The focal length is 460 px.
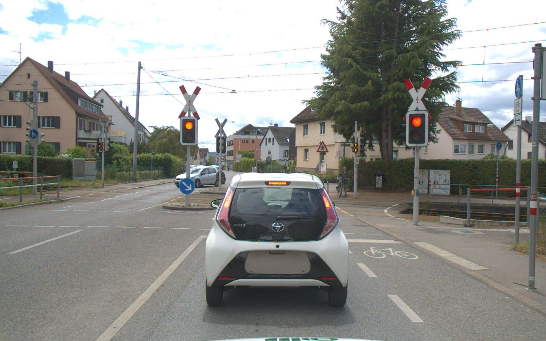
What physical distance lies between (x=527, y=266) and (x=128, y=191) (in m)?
23.7

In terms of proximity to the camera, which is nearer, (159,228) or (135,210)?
(159,228)

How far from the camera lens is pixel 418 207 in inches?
896

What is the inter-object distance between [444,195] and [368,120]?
668 centimetres

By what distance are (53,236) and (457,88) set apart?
2247 centimetres

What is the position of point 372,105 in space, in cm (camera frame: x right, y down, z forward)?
(538, -336, 2607)

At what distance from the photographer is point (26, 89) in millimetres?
52696

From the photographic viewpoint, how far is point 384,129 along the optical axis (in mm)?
28208

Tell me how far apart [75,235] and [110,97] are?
74607mm

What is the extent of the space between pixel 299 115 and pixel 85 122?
26.5 meters

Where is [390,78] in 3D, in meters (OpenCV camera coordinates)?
(7.39, -5.59, 30.13)

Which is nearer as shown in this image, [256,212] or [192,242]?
[256,212]

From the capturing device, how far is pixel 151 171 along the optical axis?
4725cm

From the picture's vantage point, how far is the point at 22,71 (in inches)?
2071

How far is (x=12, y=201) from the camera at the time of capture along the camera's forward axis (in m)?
18.7

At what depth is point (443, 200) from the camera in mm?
23800

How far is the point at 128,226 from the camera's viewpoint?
12.1 metres

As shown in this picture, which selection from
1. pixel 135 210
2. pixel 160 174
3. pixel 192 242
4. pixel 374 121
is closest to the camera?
pixel 192 242

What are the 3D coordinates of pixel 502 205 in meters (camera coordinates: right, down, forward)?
(10.75, 1.75, 21.96)

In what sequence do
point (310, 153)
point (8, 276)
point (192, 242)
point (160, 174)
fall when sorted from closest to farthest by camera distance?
point (8, 276) < point (192, 242) < point (160, 174) < point (310, 153)

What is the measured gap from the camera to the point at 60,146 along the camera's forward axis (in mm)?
53160

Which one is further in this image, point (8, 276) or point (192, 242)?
point (192, 242)

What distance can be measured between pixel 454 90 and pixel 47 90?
45.6 m
